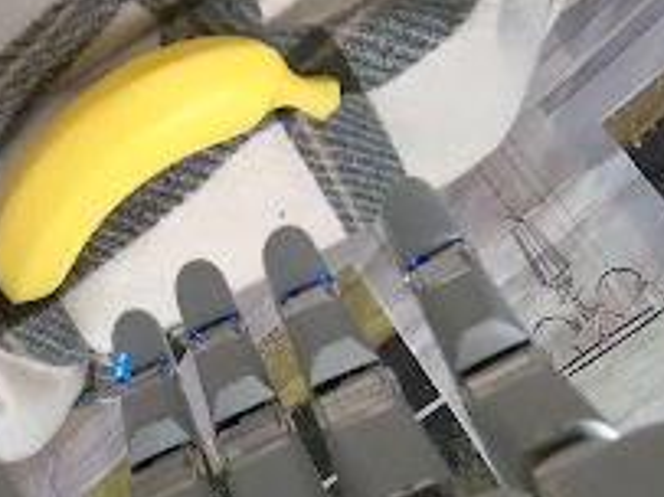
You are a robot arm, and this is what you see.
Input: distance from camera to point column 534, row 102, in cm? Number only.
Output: 58.5
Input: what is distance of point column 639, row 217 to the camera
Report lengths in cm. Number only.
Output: 54.9
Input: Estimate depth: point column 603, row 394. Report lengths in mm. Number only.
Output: 538
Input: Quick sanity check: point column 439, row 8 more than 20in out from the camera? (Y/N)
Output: N
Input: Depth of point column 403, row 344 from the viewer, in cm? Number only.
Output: 58.7
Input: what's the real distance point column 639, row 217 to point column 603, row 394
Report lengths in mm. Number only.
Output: 114
